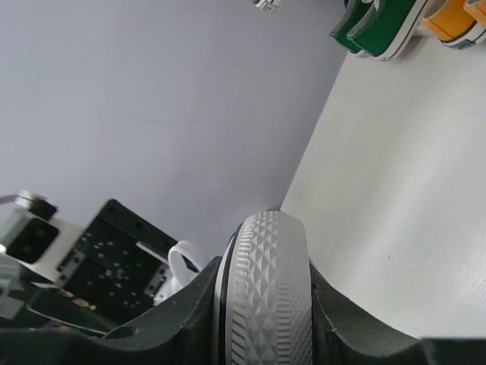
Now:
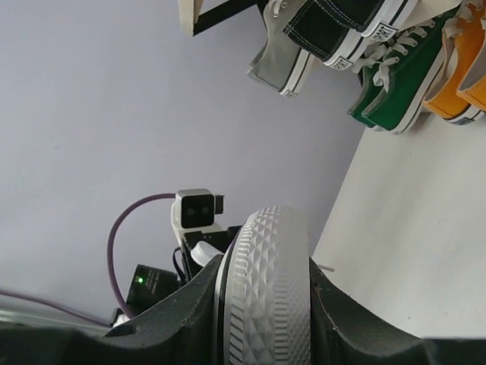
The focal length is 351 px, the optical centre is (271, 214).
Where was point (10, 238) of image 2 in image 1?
out of view
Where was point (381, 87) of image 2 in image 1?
[371, 3]
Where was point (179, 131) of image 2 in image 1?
[136, 52]
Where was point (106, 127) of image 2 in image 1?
[48, 45]
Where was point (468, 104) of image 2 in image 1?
[474, 22]
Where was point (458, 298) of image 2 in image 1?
[442, 238]
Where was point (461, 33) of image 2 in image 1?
out of view
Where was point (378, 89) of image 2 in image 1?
[366, 6]
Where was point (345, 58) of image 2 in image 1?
out of view
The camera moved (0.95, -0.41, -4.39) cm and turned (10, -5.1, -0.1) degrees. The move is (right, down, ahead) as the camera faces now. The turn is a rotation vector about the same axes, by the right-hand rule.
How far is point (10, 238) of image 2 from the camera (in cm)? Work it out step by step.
Match in image 1: out of view, so can't triangulate
Depth ≈ 81.0 cm
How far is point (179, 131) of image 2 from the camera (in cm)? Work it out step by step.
Match in image 1: (136, 52)
Lens distortion: small
With the camera's turn undone = (136, 52) rotated by (-10, 5.1, 0.1) degrees = (178, 125)
Shift in y = 125 - 131 = -6 px, too small to triangulate
Depth ≈ 79.0 cm
